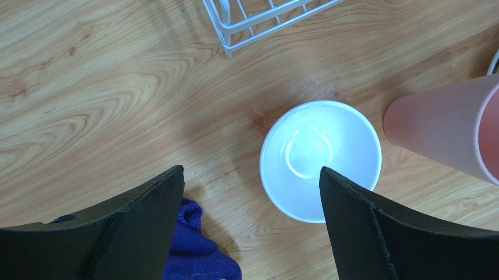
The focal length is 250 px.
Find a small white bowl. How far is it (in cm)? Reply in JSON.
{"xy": [322, 135], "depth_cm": 27.3}
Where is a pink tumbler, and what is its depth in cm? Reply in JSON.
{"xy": [441, 121], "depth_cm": 20.0}
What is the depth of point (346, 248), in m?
0.106
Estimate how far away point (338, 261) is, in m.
0.117
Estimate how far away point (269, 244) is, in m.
0.303
